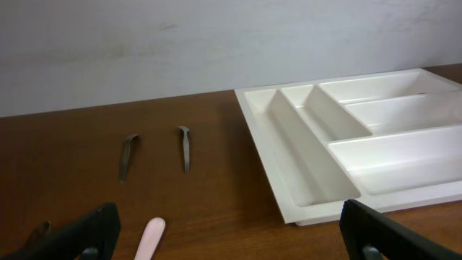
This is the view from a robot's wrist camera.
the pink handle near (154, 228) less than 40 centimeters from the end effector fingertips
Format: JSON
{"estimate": true}
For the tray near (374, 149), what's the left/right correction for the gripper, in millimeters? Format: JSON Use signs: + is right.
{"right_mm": 205}
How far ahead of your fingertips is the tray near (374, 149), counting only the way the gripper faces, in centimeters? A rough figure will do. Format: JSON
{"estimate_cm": 22}
